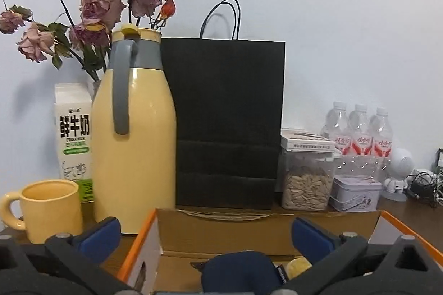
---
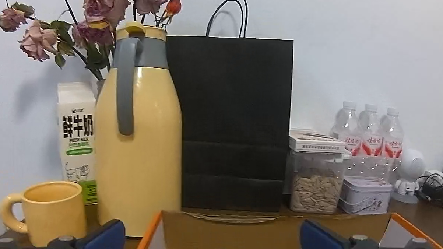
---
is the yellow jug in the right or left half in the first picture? Left
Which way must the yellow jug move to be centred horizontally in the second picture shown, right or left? Right
